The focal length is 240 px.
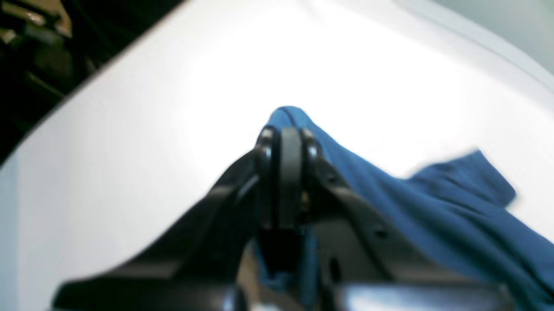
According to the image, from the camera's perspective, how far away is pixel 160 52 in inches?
12.23

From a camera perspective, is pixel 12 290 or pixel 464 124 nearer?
pixel 12 290

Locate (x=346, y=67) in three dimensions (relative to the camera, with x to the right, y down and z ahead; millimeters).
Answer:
(97, -135, 349)

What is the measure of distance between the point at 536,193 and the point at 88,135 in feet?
1.775

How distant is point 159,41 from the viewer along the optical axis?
12.57 inches

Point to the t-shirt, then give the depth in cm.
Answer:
[433,203], 24.9 cm

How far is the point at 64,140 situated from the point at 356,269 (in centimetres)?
30.6

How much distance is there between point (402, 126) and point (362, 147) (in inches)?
2.87

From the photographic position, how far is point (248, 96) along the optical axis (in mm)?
299

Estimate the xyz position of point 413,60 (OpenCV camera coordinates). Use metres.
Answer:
(0.213, -0.159, 0.380)

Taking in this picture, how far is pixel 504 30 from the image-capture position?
44.6cm

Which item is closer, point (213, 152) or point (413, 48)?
point (213, 152)

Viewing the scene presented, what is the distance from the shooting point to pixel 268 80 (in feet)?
1.037

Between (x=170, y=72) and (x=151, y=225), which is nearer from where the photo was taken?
(x=151, y=225)

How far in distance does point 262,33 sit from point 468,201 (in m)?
0.352

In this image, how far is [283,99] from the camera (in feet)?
0.999

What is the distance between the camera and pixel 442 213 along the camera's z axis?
0.797 ft

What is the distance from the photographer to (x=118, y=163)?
0.238 meters
